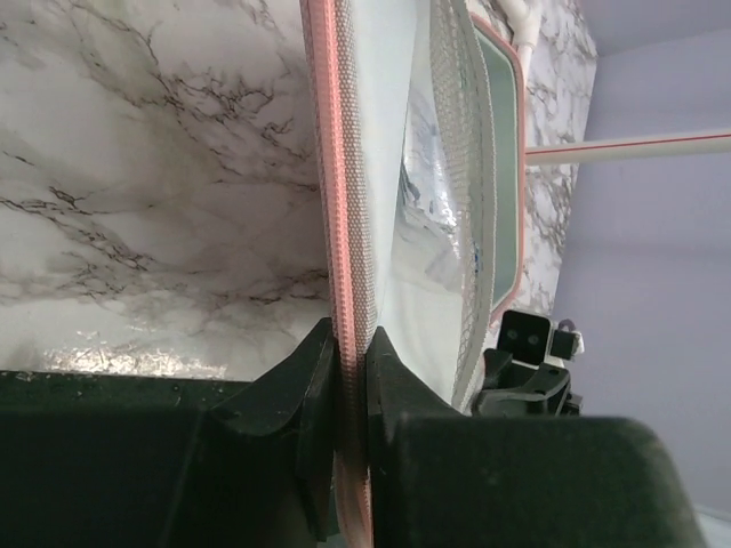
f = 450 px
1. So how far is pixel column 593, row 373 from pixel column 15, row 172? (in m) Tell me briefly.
About 0.888 metres, straight-line.
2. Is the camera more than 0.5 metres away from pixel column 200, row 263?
No.
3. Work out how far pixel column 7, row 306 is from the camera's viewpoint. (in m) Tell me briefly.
It's roughly 0.241 metres from the lens.
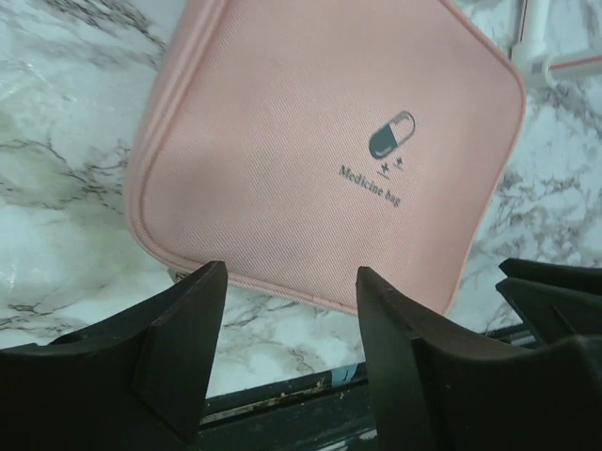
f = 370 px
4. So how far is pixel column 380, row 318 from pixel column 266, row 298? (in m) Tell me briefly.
About 0.238 metres, straight-line.
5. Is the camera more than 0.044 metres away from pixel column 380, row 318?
Yes.
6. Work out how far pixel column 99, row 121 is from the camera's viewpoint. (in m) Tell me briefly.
It's roughly 0.245 metres from the lens.
